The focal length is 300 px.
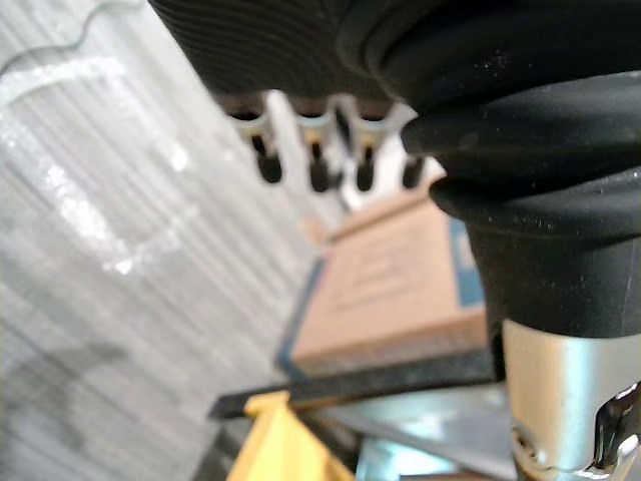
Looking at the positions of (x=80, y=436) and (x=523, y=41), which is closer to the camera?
(x=523, y=41)

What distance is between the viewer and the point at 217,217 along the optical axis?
80.5cm

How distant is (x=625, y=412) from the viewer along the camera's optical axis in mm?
93

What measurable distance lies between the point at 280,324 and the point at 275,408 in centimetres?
33.6

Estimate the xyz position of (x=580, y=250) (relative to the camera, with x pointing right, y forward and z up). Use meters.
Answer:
(0.052, 0.064, 0.000)

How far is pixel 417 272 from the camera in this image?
0.727 m

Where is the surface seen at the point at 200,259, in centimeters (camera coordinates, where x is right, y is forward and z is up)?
(-31.4, 73.4, -2.2)

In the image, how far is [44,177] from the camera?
0.551 meters

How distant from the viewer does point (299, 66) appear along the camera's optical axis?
7.4cm

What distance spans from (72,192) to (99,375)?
34.1cm

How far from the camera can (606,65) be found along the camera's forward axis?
4.8 centimetres

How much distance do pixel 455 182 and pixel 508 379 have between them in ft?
0.218

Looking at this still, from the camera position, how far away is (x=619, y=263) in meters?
0.063

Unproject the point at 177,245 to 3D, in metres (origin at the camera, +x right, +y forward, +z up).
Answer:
(-0.355, 0.704, 0.011)

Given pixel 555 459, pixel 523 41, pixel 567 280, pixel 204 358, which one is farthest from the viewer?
pixel 204 358

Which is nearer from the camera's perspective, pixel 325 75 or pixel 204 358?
pixel 325 75

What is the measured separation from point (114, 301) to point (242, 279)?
28.9 centimetres

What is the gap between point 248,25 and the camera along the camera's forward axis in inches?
2.50

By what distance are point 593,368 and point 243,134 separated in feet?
0.438

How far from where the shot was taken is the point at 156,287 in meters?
0.637

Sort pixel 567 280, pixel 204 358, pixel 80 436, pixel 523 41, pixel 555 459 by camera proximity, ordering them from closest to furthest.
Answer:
1. pixel 523 41
2. pixel 567 280
3. pixel 555 459
4. pixel 80 436
5. pixel 204 358

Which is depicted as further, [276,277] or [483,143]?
[276,277]

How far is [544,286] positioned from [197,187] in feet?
2.752
